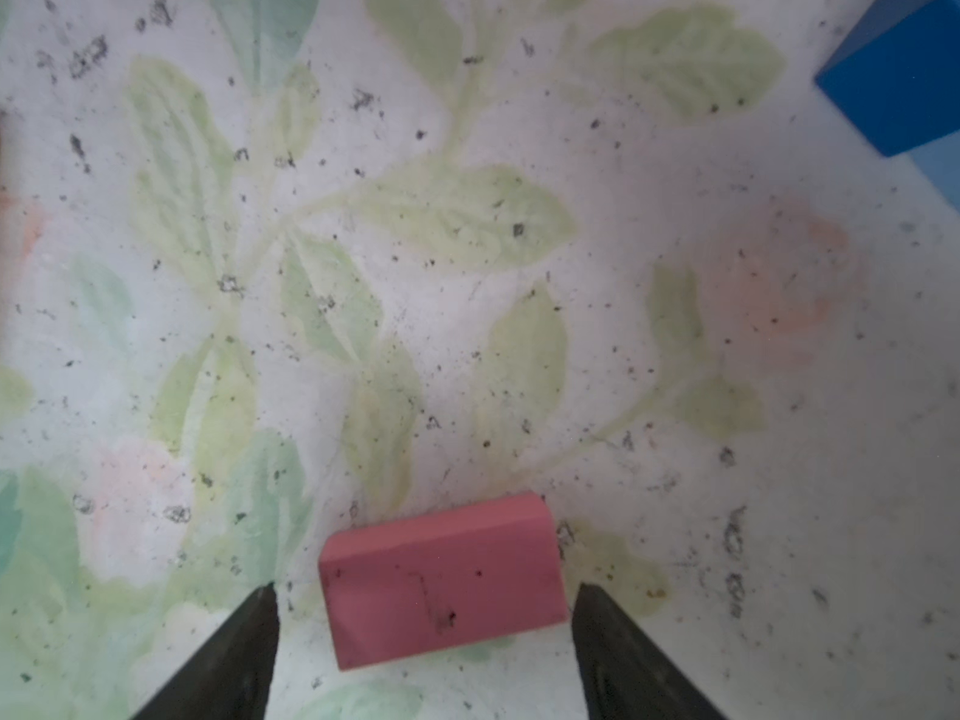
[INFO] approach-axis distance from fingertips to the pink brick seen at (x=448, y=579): 0.009 meters.
